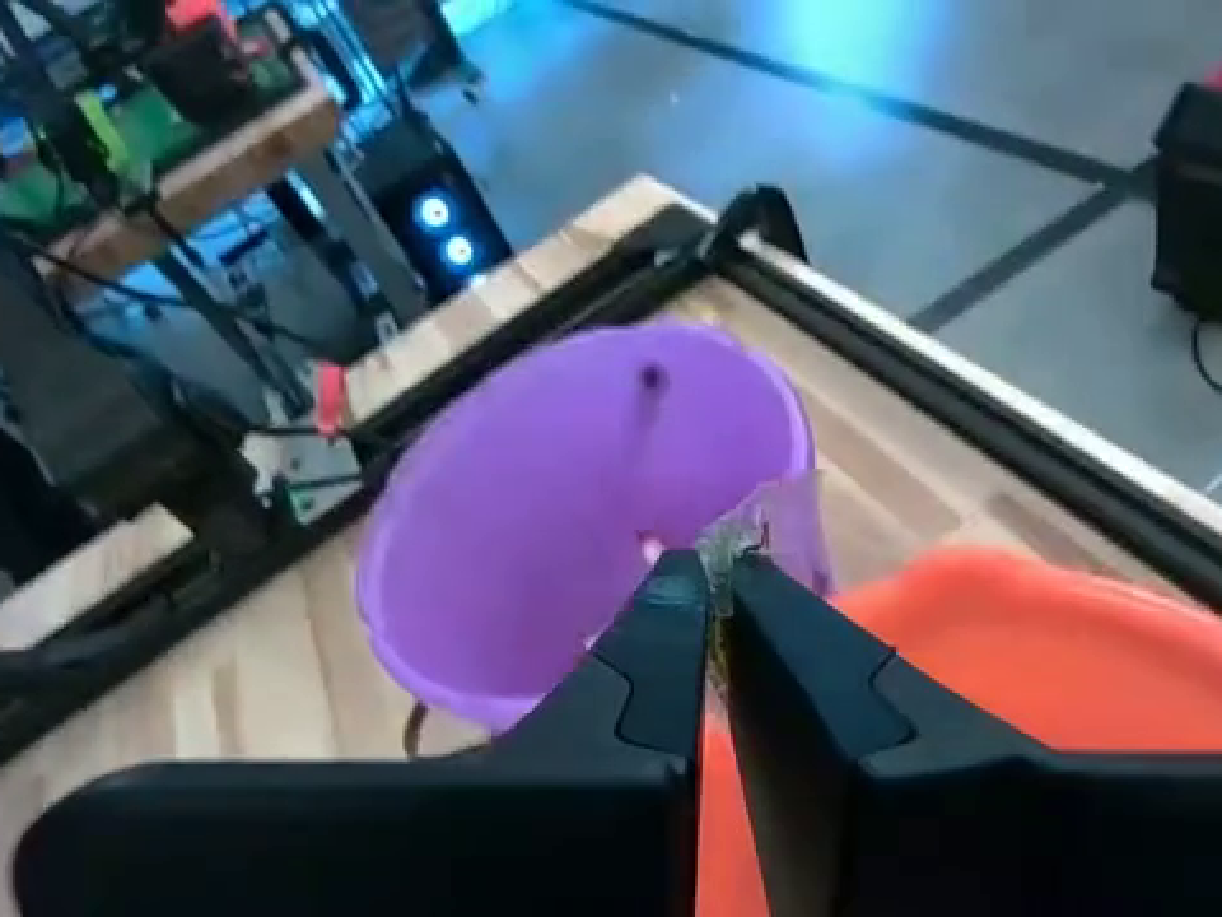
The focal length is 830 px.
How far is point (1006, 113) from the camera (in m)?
2.068
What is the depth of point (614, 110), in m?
3.050
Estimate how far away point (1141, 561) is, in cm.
33.6
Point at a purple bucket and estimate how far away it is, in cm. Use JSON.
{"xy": [617, 436], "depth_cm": 38.9}
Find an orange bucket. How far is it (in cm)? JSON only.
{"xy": [1098, 663], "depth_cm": 20.9}
